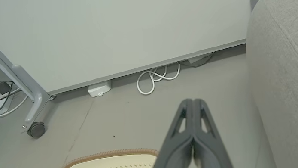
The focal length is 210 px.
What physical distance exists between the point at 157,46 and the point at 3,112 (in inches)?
36.69

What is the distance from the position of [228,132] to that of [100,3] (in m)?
0.59

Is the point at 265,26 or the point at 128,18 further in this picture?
the point at 128,18

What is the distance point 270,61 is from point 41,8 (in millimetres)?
756

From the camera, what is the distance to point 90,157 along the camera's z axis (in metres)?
0.51

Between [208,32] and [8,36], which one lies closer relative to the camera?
[208,32]

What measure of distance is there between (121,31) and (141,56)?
123 mm

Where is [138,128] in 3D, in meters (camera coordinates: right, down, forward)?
(-0.036, 0.156, 0.746)

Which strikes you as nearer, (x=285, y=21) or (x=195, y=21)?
(x=285, y=21)

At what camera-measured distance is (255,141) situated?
1.707ft

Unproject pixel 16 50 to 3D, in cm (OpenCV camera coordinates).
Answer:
(-49.8, -12.3, 91.1)

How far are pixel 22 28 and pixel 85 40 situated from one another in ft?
0.69

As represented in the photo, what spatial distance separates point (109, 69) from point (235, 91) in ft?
1.72

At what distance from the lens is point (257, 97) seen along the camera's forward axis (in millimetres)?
415

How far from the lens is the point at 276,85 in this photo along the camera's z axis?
27.6 centimetres

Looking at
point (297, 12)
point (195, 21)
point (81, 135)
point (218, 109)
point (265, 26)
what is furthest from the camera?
point (81, 135)

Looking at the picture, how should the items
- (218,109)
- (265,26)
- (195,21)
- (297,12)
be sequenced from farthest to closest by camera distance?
1. (195,21)
2. (218,109)
3. (265,26)
4. (297,12)

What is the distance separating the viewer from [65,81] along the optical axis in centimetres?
98.9

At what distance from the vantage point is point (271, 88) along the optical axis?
0.30 meters

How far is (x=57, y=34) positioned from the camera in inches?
33.24

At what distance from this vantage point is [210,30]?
2.493 feet

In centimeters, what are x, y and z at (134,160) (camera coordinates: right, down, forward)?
(-3.3, 17.7, 48.7)

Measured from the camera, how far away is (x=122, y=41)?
832 millimetres
